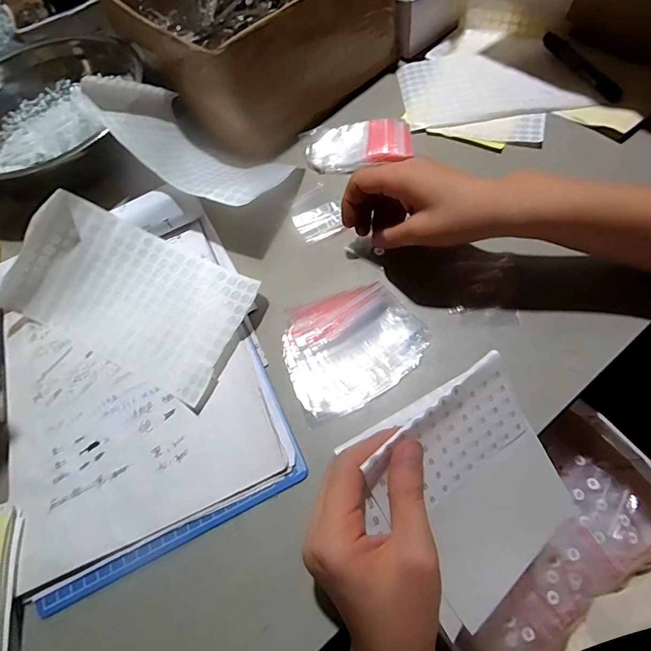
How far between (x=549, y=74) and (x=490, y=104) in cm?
8.0

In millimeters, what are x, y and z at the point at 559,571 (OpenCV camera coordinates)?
(208, 218, 367)

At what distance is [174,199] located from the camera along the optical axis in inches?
16.02

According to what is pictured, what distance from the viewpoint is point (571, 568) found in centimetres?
36.8

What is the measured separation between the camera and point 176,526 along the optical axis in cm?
31.0

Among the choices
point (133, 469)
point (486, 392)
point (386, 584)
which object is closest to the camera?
point (386, 584)

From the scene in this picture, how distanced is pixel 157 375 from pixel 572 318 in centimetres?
35.8

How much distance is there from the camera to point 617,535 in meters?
0.376

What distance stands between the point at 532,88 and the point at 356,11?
22.1cm

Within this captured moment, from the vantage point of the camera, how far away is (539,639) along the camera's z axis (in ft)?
1.170

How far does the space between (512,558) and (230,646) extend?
0.683 ft

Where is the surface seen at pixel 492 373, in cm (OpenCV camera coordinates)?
(11.6, 3.3, 28.4)

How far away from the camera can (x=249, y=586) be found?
11.56 inches

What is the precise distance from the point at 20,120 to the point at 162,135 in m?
0.223

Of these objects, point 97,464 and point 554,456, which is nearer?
point 97,464

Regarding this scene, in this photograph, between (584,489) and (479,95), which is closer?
(584,489)

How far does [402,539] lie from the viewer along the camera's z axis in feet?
0.756

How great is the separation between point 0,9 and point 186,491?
726 millimetres

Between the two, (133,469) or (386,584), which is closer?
(386,584)

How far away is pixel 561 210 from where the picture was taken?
0.287 m

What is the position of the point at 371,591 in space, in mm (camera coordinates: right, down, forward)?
(25, 140, 221)

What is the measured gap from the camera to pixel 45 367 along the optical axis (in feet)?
1.242

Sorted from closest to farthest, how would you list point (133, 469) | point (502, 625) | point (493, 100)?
point (133, 469)
point (502, 625)
point (493, 100)
